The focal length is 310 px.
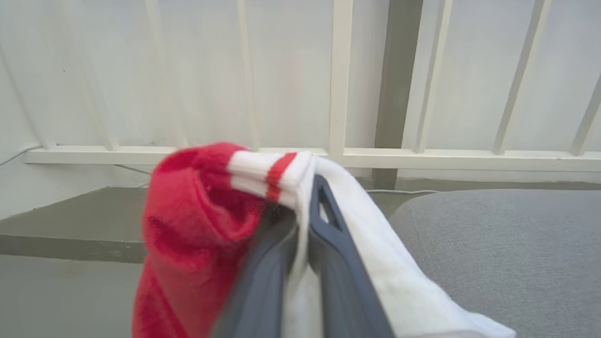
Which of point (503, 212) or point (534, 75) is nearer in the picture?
point (503, 212)

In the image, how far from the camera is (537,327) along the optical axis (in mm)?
276

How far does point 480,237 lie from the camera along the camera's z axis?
0.378m

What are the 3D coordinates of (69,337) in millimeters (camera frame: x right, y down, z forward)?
(-482, 354, 613)

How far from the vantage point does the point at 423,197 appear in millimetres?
488

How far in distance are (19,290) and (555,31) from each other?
156.0 centimetres

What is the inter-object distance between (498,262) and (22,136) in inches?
43.01

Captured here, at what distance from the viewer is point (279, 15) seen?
84.0 cm

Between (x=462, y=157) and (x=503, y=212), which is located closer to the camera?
(x=503, y=212)

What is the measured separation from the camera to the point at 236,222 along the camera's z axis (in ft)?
0.286

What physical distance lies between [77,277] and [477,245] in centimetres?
88.5

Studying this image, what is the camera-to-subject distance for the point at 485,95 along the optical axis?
2.987ft

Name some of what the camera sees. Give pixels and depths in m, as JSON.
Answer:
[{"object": "jersey", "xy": [191, 230], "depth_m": 0.082}]

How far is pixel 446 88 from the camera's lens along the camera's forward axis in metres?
0.909

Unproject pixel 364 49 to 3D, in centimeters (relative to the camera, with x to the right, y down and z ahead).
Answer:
(18.8, -35.0, 88.3)

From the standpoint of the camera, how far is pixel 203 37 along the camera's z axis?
2.886 ft

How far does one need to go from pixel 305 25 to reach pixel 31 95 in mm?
754

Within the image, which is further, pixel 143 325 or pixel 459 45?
pixel 459 45
